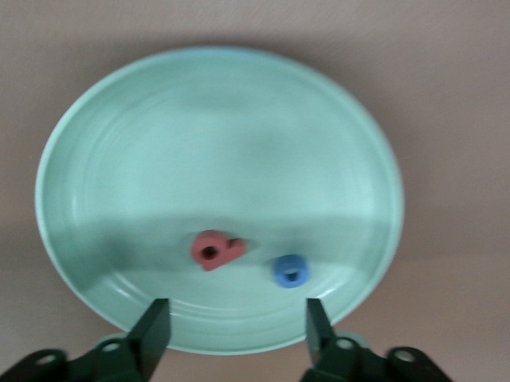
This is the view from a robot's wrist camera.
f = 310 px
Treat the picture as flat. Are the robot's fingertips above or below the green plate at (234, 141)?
In the picture, the robot's fingertips are below the green plate at (234, 141).

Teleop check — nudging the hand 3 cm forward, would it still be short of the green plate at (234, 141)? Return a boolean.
false

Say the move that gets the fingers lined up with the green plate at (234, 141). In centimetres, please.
To line the gripper up with the green plate at (234, 141), it should move 0.2 cm left and 9.1 cm up.

